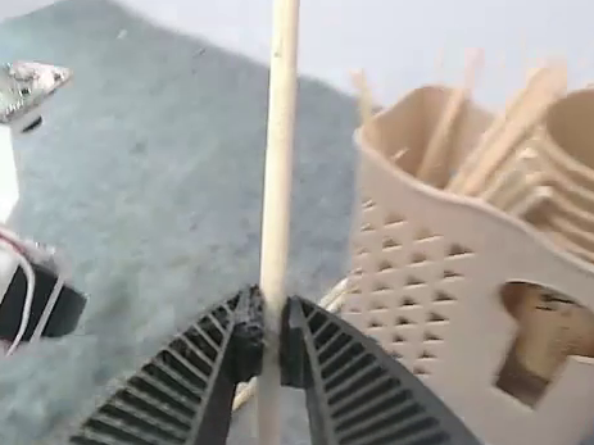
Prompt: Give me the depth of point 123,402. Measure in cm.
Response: About 9.4 cm

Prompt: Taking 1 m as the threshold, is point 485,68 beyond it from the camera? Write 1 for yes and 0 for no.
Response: 0

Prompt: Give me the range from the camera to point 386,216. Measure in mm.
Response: About 263 mm

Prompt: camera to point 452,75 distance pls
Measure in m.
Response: About 0.514 m

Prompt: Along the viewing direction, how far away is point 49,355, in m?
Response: About 0.350 m

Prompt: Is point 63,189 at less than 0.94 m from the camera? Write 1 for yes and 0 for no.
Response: 1

